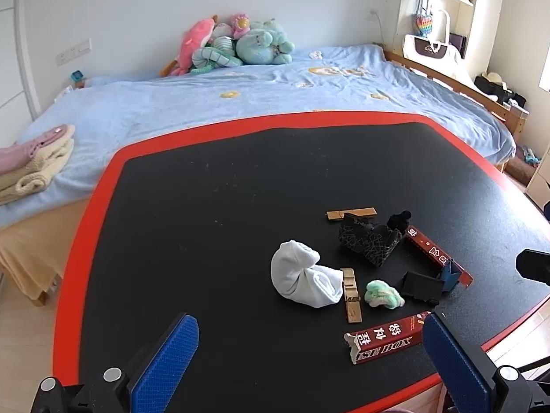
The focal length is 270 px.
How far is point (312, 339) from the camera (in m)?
0.215
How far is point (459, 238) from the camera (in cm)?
30.4
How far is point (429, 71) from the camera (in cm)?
110.0
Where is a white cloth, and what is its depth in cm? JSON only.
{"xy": [298, 280], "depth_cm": 22.6}
